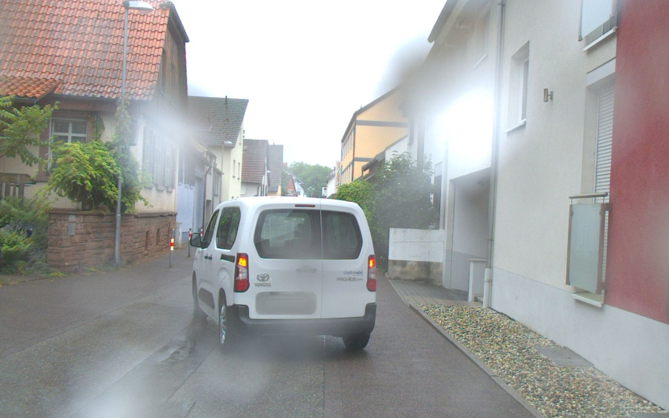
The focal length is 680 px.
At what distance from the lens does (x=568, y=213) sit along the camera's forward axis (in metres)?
8.75

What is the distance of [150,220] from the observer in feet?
68.2

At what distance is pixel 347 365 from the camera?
7.45 meters

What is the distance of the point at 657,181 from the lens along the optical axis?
6.26 metres

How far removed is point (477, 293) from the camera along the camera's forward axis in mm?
14346

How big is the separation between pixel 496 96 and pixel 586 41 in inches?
185

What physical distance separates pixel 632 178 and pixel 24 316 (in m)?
8.05

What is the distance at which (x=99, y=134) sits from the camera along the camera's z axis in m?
18.3

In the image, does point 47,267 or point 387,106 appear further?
point 387,106

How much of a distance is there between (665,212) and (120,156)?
13.7 meters

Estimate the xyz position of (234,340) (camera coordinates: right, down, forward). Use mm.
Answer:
(-1062, 1340, 7283)

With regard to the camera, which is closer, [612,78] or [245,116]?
[612,78]

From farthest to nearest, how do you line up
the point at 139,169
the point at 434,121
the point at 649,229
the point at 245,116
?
1. the point at 245,116
2. the point at 434,121
3. the point at 139,169
4. the point at 649,229

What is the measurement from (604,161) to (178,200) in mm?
21339

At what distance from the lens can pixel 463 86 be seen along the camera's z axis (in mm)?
17058

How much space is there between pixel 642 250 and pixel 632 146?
41.6 inches

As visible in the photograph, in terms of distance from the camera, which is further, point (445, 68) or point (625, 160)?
point (445, 68)

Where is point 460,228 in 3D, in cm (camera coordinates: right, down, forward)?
(343, 50, 1831)

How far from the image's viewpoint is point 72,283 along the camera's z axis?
1384 centimetres

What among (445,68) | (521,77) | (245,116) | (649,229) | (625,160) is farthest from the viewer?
(245,116)

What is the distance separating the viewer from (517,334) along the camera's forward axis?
955 centimetres

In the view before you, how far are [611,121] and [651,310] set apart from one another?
256 centimetres

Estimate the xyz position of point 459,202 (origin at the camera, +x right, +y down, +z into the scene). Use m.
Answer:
(3.40, -0.16, 18.29)
